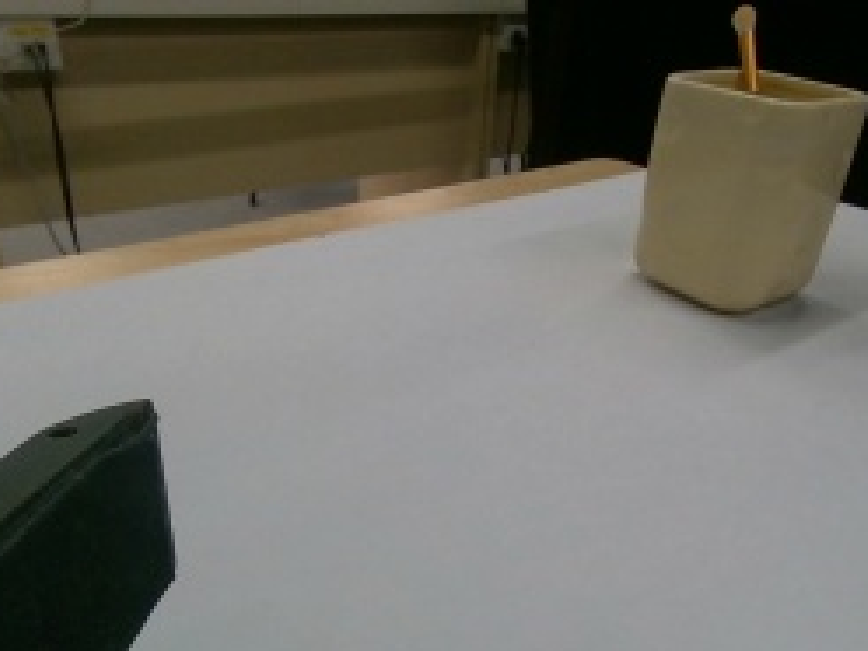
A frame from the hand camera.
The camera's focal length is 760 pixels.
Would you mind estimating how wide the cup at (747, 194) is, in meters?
Approximately 0.102 meters.
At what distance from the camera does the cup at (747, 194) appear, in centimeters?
Depth: 37.4 centimeters.
